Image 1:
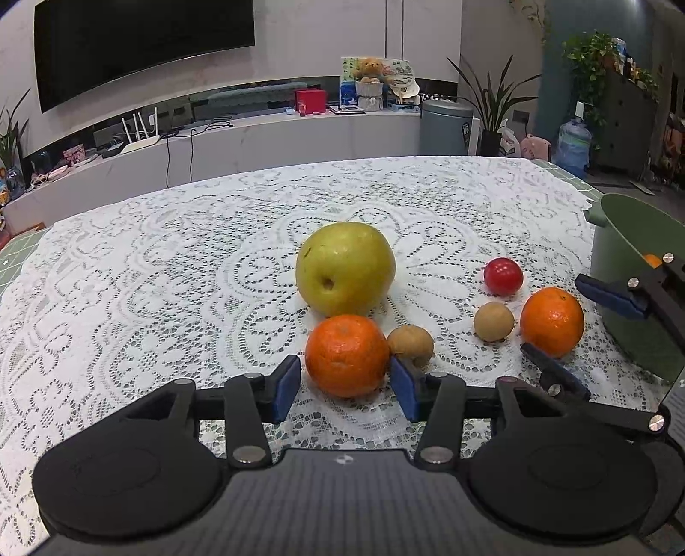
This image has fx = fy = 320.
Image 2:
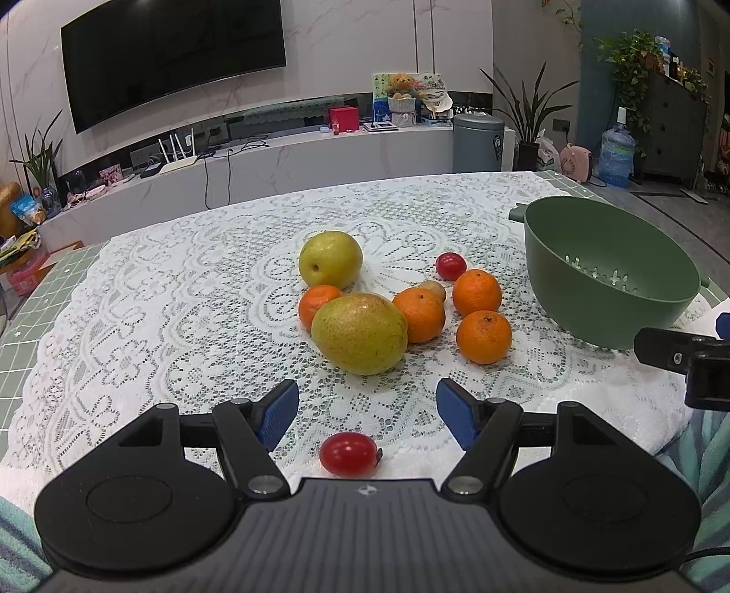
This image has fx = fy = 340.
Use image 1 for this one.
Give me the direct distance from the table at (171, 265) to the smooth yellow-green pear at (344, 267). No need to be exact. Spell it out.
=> eighteen centimetres
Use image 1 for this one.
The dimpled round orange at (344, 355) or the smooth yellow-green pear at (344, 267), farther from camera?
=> the smooth yellow-green pear
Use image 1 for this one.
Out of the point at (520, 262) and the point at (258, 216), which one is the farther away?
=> the point at (258, 216)
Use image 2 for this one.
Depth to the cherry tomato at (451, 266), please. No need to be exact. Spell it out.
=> thirty-four centimetres
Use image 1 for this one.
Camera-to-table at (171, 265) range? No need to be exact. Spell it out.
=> twenty-six centimetres
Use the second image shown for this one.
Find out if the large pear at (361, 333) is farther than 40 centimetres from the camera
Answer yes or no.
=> no
